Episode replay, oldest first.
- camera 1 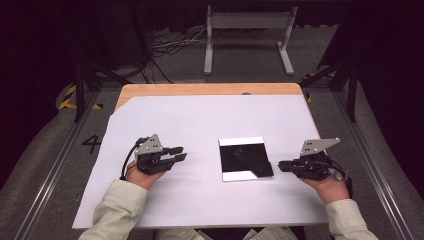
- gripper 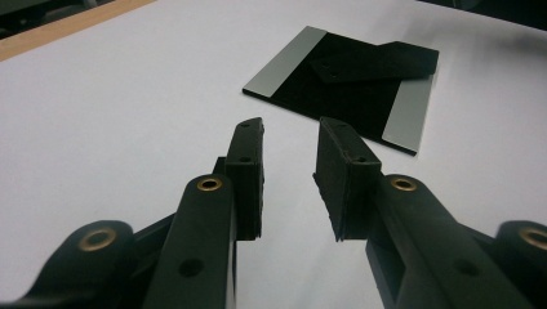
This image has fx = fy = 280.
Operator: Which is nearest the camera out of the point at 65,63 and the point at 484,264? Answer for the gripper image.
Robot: The point at 484,264
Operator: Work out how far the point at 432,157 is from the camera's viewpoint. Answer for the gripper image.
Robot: 22.2 centimetres
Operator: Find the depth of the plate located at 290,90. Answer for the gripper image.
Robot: 26.5 centimetres
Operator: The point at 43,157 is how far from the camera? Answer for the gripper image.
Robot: 20.1 centimetres
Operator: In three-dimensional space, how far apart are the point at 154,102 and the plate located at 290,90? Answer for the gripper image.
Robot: 12.4 centimetres
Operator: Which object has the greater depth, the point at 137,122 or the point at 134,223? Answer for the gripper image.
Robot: The point at 137,122
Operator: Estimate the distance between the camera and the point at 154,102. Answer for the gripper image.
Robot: 24.9 centimetres
